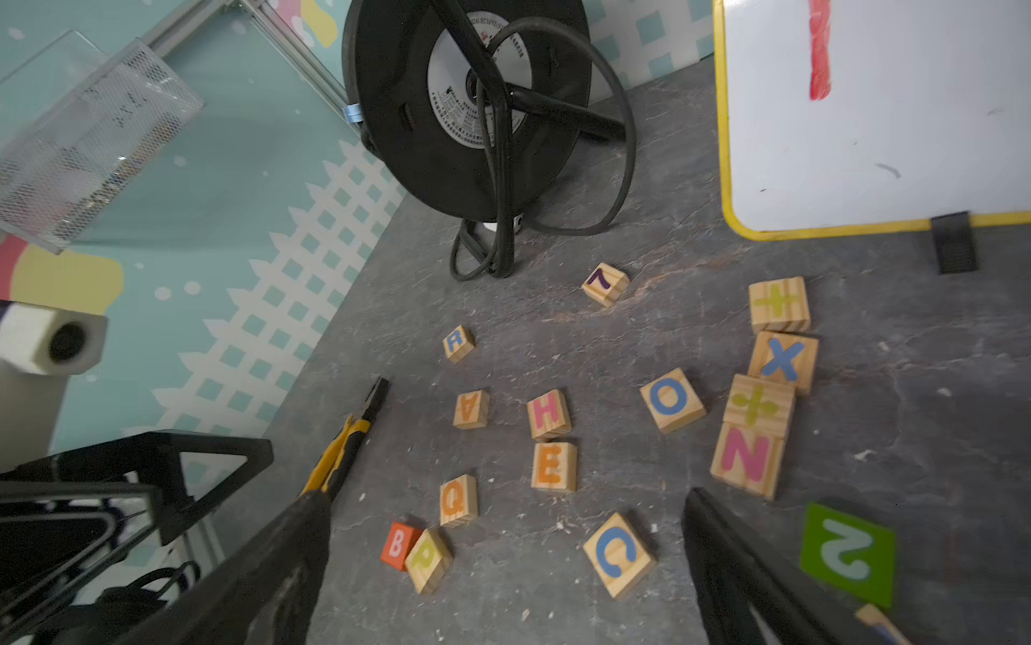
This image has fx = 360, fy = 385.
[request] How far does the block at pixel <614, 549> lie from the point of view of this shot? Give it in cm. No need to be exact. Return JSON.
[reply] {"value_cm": 22}
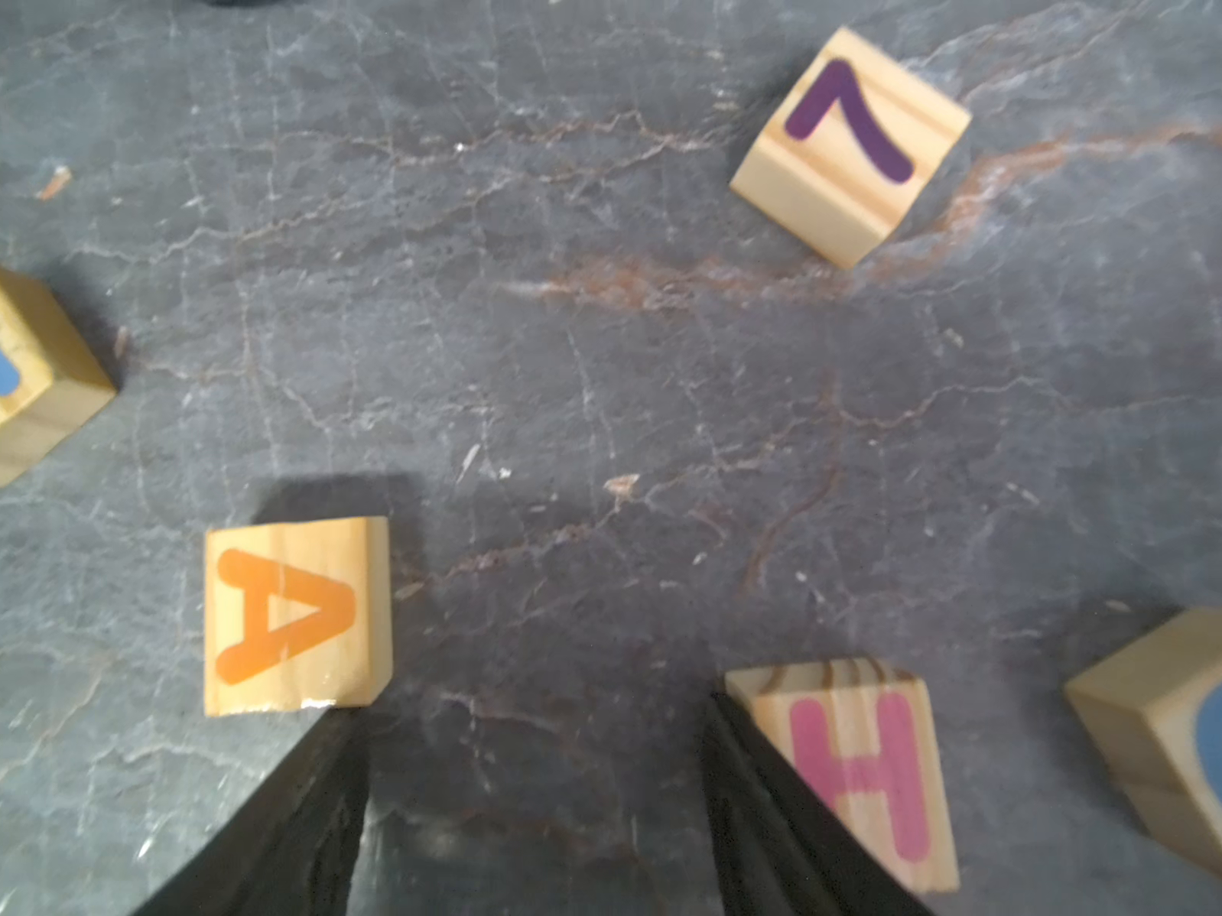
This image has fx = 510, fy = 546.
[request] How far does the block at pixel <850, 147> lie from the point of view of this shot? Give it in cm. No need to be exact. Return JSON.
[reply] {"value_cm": 10}
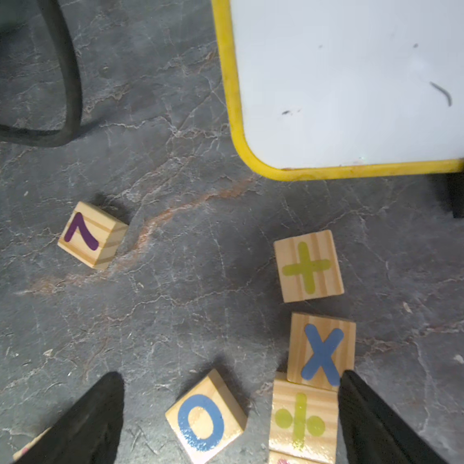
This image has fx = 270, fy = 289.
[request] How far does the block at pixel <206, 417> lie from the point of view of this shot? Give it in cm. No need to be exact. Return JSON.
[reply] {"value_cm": 14}
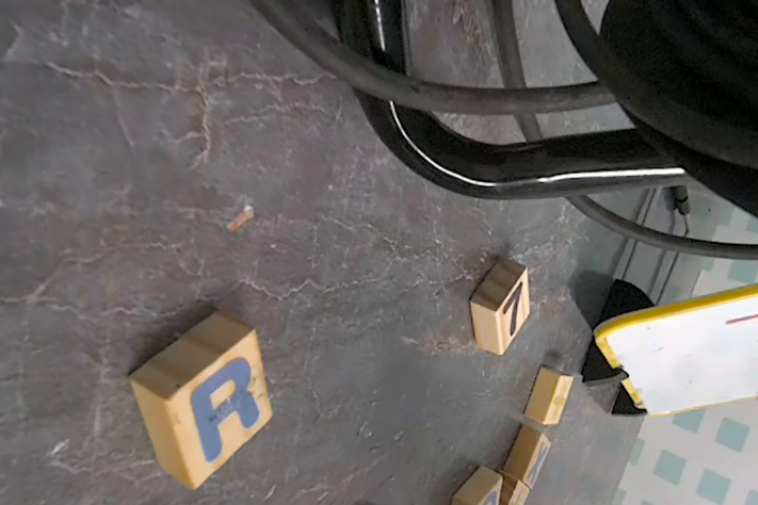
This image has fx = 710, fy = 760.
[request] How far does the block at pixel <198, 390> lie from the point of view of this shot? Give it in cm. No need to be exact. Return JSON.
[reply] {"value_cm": 17}
